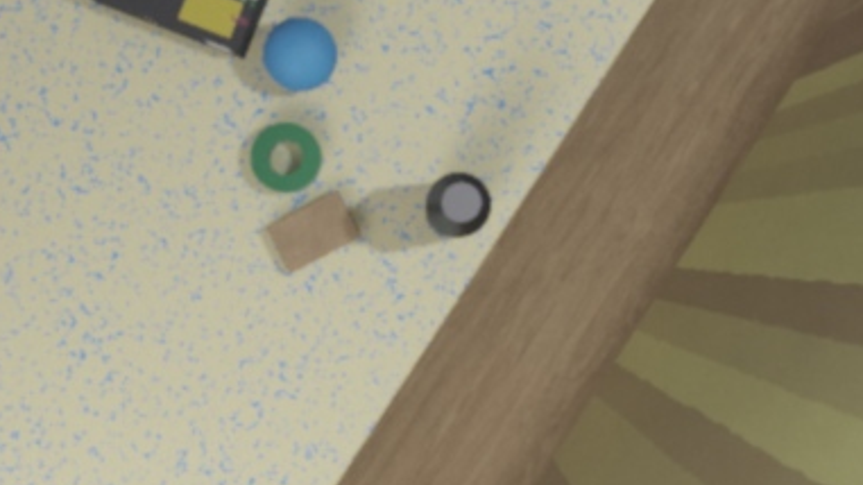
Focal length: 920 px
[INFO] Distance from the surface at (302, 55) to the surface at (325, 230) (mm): 158
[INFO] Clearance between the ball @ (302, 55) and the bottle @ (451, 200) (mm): 134
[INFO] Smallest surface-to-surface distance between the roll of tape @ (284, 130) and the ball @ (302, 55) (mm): 28
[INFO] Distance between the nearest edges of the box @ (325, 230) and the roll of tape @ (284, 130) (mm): 16
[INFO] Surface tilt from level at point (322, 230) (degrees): 0
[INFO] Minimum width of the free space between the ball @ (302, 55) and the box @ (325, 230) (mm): 92
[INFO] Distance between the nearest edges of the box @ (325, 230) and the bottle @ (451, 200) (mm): 61
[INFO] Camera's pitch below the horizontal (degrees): 89
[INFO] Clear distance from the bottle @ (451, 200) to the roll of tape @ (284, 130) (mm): 101
